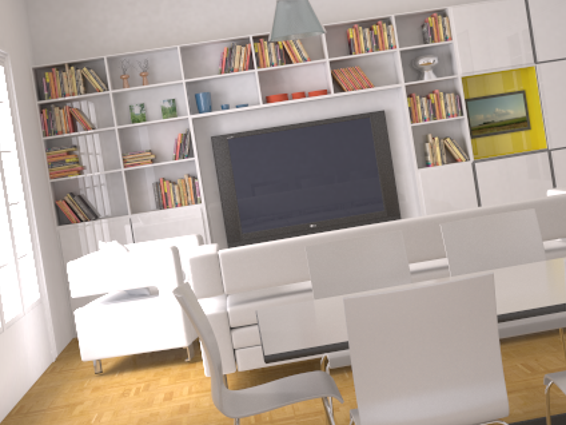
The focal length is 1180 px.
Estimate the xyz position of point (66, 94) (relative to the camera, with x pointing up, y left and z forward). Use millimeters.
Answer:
(1077, 1964, 10866)

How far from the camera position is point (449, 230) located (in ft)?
18.6

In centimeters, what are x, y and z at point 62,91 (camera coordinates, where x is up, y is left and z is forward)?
(110, 200, 1088)

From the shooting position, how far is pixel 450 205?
36.2 feet

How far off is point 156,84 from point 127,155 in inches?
27.6

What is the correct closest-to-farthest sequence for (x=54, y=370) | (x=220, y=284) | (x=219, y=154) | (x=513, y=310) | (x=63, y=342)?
(x=513, y=310) < (x=220, y=284) < (x=54, y=370) < (x=63, y=342) < (x=219, y=154)

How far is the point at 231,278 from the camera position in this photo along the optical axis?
23.4 feet

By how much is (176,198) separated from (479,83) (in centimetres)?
309

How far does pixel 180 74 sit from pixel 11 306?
335 cm

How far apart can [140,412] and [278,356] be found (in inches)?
127

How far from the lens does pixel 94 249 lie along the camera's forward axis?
35.7 feet

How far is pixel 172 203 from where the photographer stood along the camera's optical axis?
11.0m

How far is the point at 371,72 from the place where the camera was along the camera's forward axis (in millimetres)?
11233

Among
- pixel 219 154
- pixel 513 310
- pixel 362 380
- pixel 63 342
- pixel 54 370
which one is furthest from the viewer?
pixel 219 154

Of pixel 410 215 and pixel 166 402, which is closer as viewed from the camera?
pixel 166 402

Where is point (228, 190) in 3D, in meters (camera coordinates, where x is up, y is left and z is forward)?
(0.21, 0.50, 11.14)

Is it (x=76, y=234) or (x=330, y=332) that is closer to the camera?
(x=330, y=332)

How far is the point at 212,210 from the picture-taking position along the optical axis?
36.8 feet

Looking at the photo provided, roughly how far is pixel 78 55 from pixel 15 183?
2.11 m

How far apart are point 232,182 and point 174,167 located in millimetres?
571

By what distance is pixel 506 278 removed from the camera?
4.92 metres

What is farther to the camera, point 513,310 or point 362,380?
point 513,310

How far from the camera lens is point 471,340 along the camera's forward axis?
145 inches
